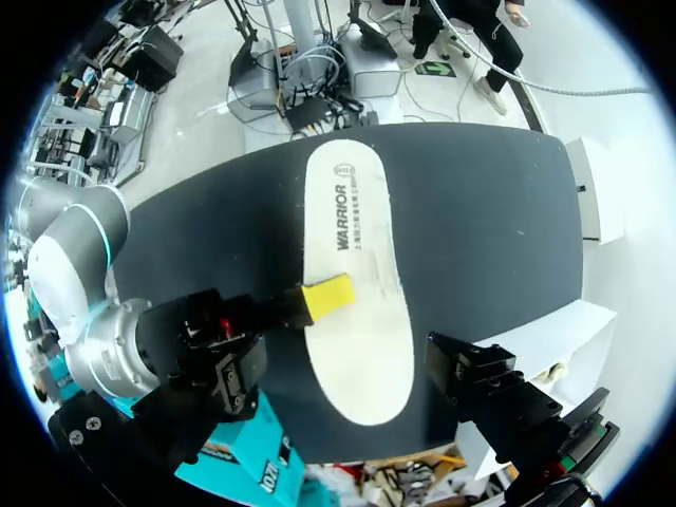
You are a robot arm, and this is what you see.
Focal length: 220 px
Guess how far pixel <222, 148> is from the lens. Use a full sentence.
Measured from the camera, pixel <222, 148> is 99.4 cm away.
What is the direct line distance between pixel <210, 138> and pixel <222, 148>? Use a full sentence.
From pixel <210, 138> to pixel <222, 148> it is 13.3 cm.
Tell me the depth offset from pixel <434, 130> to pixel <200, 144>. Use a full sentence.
In this image, pixel <200, 144> is behind pixel <434, 130> by roughly 69.6 cm.
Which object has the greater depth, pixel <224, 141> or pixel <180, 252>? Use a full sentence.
Looking at pixel <224, 141> and pixel <180, 252>, the one further back is pixel <224, 141>.
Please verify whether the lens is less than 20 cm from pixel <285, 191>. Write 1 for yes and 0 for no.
0
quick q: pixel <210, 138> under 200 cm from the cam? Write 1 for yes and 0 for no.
1
